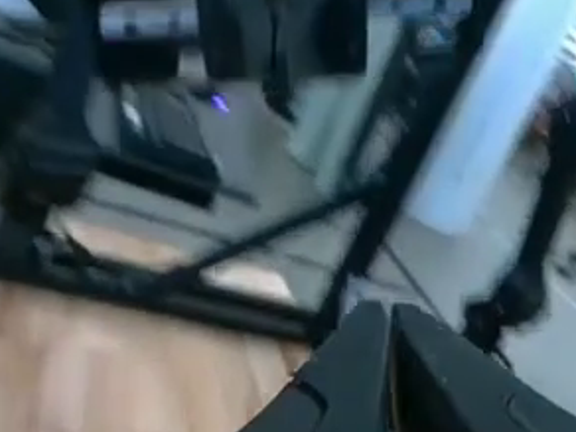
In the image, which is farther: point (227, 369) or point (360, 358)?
point (227, 369)

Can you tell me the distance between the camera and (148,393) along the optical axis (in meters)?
0.610

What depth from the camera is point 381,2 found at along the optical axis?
29.9cm

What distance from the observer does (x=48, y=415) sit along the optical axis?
0.535 m

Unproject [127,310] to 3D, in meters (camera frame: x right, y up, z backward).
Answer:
(-0.178, -0.106, -0.725)

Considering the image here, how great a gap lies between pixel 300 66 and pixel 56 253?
0.523 meters

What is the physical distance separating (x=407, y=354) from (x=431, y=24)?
253 mm

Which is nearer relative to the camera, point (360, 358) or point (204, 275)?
point (360, 358)

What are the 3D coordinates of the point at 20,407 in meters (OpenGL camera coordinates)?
(-0.216, -0.155, -0.531)

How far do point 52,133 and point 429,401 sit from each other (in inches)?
23.48

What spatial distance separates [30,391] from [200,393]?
6.27 inches

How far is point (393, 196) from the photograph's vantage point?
0.736 m

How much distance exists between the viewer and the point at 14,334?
2.007 ft

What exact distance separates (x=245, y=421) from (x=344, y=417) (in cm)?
59.3

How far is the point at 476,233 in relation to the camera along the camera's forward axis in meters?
3.629

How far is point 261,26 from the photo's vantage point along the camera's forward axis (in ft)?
0.912

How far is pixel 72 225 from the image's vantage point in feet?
2.582

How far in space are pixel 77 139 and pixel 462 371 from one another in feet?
1.958

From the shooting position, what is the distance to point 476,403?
6.7cm

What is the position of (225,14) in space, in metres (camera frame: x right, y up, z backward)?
(-0.026, 0.088, -0.281)
